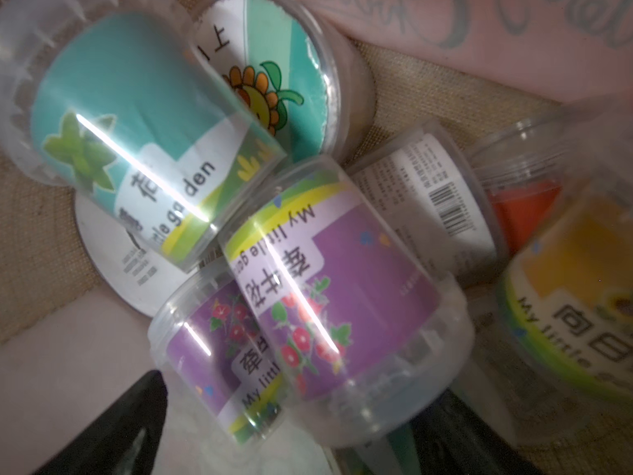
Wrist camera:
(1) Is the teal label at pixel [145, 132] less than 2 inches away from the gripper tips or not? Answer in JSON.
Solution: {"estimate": false}
